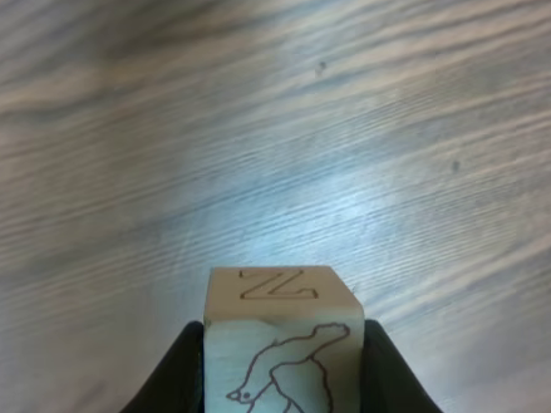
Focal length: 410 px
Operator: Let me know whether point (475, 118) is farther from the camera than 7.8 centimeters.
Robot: Yes
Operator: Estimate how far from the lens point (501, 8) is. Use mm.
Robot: 163
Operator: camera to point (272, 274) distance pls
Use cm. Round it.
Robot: 11
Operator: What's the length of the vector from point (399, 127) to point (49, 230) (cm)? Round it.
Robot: 17
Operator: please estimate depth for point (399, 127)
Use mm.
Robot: 184
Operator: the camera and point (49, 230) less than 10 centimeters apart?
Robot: No
